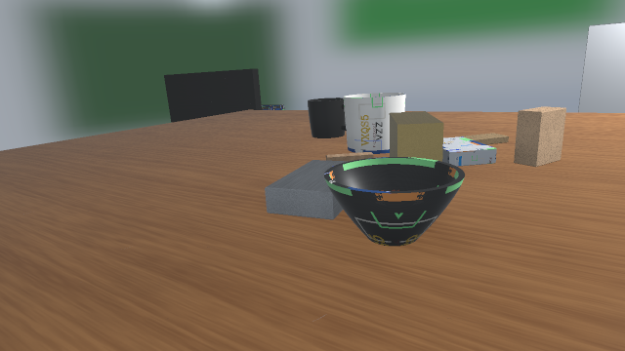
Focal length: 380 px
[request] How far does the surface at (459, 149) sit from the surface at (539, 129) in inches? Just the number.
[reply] 3.5
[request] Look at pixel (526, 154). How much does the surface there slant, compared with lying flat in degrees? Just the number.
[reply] 90
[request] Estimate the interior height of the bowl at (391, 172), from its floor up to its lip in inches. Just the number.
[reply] 1.8
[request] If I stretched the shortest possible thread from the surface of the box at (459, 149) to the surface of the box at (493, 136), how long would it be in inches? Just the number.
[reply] 1.1
